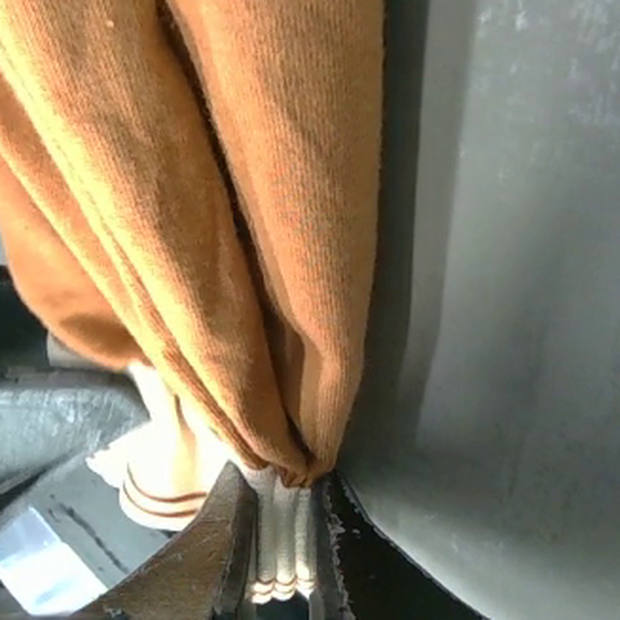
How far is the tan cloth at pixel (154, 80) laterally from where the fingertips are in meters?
Left: 0.014 m.
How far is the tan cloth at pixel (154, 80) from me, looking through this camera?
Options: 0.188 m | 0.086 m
0.086 m
